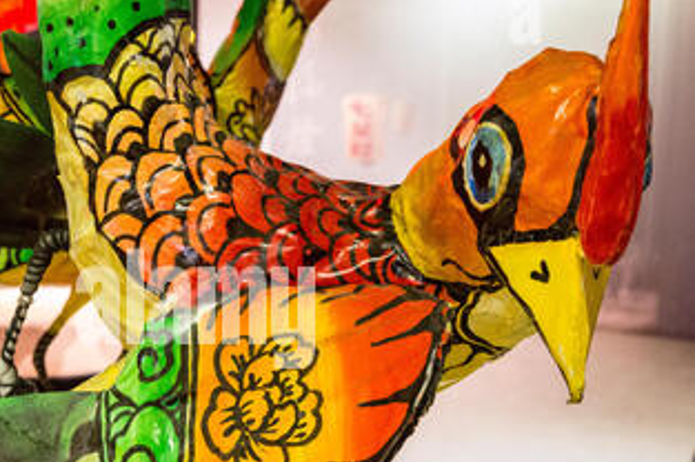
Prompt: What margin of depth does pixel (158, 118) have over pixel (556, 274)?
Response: approx. 25 centimeters

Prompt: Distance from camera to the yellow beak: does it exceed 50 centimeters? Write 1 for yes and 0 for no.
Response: 1

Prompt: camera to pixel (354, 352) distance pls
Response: approx. 116 centimeters

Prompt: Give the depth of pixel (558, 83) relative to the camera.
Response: approx. 116 centimeters

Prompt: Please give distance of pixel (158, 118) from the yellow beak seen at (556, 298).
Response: approx. 45 centimeters

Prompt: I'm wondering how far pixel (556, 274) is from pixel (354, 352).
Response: approx. 17 centimeters

